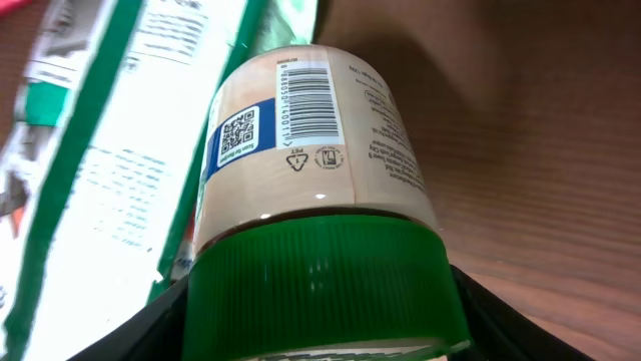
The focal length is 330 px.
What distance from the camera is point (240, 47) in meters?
0.14

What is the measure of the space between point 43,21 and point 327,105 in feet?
0.75

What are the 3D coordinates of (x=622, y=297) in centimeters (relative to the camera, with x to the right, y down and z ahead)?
(13.6, 5.3, 14.4)

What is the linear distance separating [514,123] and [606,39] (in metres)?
0.05

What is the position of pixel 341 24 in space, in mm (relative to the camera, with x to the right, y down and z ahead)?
(12, -80, 167)

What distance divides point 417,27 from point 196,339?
0.528ft

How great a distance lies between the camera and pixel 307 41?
0.16 metres

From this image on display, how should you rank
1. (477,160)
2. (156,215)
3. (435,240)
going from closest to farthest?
1. (435,240)
2. (156,215)
3. (477,160)

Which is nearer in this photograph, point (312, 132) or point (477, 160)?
point (312, 132)

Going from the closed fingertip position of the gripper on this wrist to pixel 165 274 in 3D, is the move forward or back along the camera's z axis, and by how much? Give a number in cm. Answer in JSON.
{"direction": "forward", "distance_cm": 4.2}

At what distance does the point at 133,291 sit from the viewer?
0.438 feet

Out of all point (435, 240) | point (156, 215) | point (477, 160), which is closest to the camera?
point (435, 240)

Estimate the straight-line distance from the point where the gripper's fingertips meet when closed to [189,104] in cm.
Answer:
9.1

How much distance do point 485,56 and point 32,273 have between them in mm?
231

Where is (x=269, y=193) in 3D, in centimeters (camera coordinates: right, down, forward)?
(-1.0, 0.3, 7.0)

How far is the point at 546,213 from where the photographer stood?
14.9 centimetres

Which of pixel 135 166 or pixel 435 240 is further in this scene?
pixel 135 166

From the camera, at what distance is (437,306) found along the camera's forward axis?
62 mm

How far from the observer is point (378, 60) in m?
0.16

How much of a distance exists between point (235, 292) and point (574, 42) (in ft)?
0.58

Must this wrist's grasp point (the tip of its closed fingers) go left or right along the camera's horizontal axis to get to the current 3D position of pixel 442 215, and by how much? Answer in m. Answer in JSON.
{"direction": "right", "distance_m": 0.061}

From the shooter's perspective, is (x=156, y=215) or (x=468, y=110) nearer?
(x=156, y=215)

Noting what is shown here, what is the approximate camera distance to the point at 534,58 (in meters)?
0.15

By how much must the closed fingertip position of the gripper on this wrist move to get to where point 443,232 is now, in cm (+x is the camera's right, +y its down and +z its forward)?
(6.2, -0.9, 6.4)

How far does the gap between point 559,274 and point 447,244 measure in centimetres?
5.1

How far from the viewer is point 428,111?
0.16m

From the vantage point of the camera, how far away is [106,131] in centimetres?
14.1
